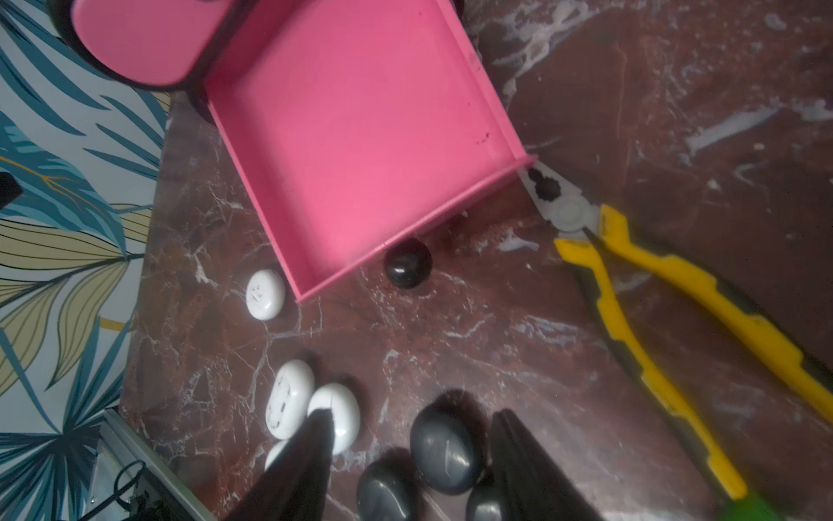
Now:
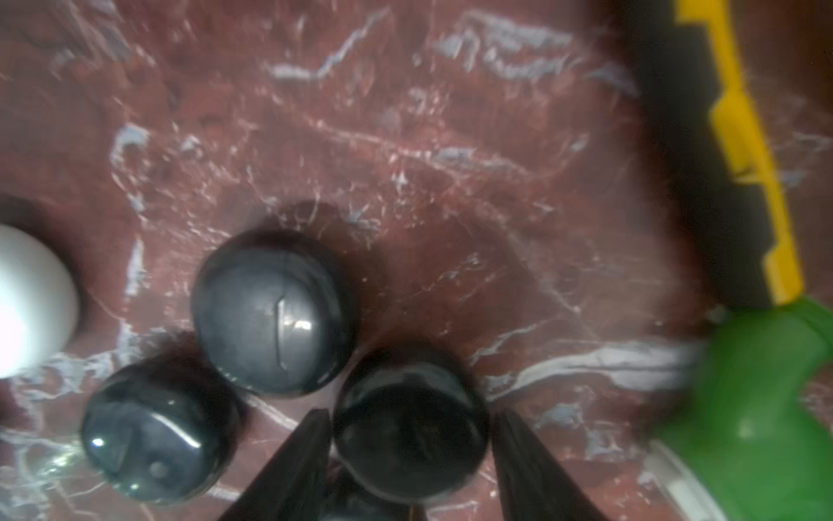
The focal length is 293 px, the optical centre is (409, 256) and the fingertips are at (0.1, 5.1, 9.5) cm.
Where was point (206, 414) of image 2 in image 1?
[407, 494]
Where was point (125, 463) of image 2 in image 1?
[373, 515]
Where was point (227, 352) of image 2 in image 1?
[423, 462]
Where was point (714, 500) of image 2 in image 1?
out of view
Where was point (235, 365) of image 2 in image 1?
[426, 470]
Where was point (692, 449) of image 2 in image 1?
out of view
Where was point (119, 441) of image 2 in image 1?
[370, 503]
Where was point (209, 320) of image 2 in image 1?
[417, 444]
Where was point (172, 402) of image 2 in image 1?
[394, 482]
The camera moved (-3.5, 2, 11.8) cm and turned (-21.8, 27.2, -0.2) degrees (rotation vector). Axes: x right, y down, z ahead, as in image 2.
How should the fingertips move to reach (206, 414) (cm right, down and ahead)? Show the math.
Same point in image 1: (407, 494)
Lens distortion: small
With the camera's turn undone = (407, 494) rotated by (21.8, -27.2, 0.2) degrees = (270, 361)
Disparity in x = 270 - 206 = 64 px
Pixels from centre = 270 - 409 = -139 px
Depth = (focal length * move right - pixels from centre * move ahead) / disparity = (293 * (-3.5) - (-139) * 11.8) / 64 = (-1025.5 - (-1640.2)) / 64 = 614.7 / 64 = 9.6 cm
Right of the camera ~ -6.6 cm
Down from the camera ~ 4.8 cm
Offset = (right, down, depth) - fingertips = (-6.6, 4.8, 9.6) - (0.1, 5.1, 9.5) = (-6.7, -0.3, 0.1) cm
Is that point where the fingertips would close? no
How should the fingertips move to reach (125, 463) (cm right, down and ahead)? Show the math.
Same point in image 1: (373, 515)
Lens distortion: small
With the camera's turn undone = (373, 515) rotated by (21.8, -27.2, 0.2) degrees = (237, 384)
Disparity in x = 237 - 125 = 112 px
Pixels from centre = 237 - 409 = -172 px
Depth = (focal length * move right - pixels from centre * move ahead) / disparity = (293 * (-3.5) - (-172) * 11.8) / 112 = (-1025.5 - (-2029.6)) / 112 = 1004.1 / 112 = 9.0 cm
Right of the camera ~ -8.8 cm
Down from the camera ~ 5.9 cm
Offset = (right, down, depth) - fingertips = (-8.8, 5.9, 9.0) - (0.1, 5.1, 9.5) = (-8.9, 0.8, -0.5) cm
Is that point where the fingertips would close? no
